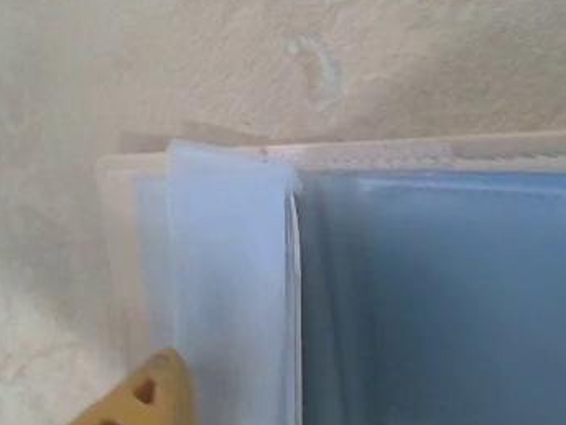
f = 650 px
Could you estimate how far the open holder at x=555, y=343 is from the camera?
The camera is 9 centimetres from the open holder at x=555, y=343.
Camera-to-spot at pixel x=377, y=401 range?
Roughly 12 centimetres from the viewpoint.
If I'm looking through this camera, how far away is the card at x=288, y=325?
Roughly 13 centimetres.
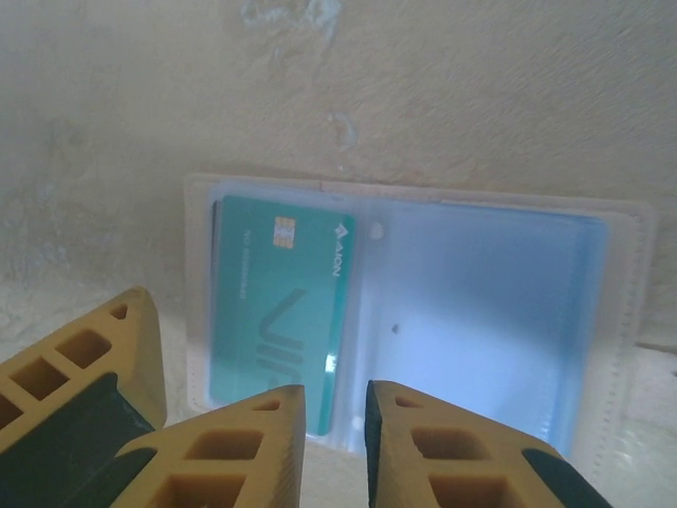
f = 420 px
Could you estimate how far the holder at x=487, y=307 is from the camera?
The camera is 13 centimetres from the holder at x=487, y=307.
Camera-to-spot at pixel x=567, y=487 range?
Roughly 6 centimetres from the viewpoint.
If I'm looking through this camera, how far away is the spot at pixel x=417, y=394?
Roughly 8 centimetres.
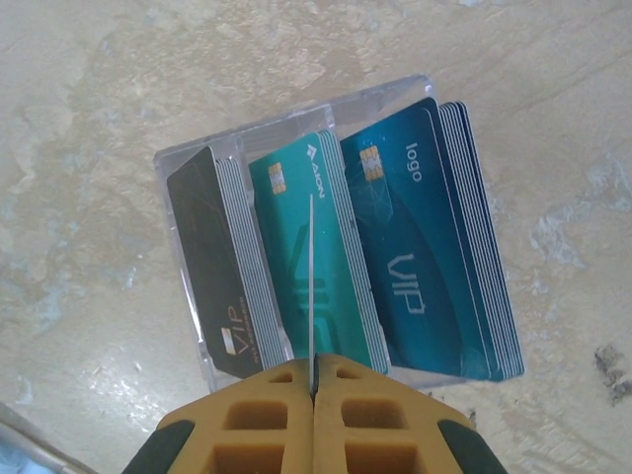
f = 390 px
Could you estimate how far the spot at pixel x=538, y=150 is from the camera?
The camera is 19 centimetres from the spot at pixel x=538, y=150.
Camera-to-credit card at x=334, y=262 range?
Roughly 13 centimetres from the viewpoint.
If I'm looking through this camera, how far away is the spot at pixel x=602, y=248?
Roughly 19 centimetres.
